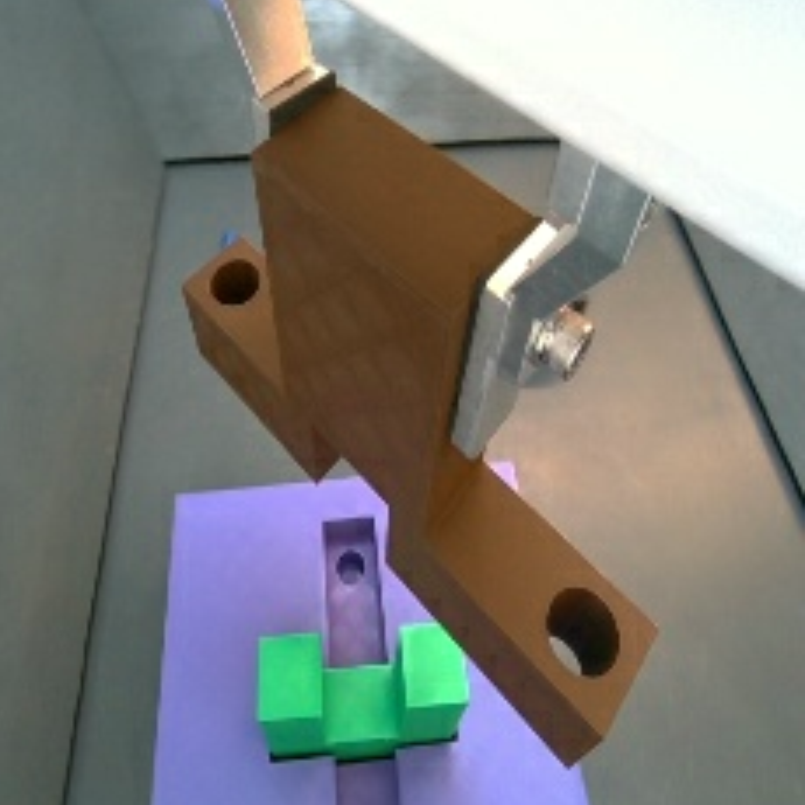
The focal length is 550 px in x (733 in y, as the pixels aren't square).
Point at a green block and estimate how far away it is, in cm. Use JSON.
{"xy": [288, 670], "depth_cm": 26.4}
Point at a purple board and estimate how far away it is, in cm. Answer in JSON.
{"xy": [246, 565], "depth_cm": 34.6}
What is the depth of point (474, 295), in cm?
12.0
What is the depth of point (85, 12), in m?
0.58
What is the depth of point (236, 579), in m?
0.34
